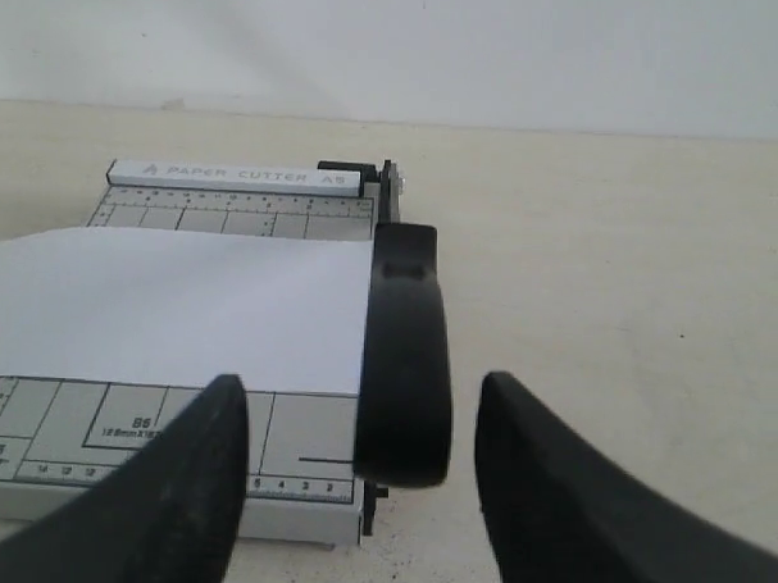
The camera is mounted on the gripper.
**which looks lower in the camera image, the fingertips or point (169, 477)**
Point (169, 477).

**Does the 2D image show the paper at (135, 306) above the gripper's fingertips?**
Yes.

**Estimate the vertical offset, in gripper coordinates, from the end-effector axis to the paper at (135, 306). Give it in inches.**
3in down.

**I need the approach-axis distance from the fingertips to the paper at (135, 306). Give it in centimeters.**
19cm.

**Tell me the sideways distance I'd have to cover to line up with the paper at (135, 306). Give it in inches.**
4in to the left.

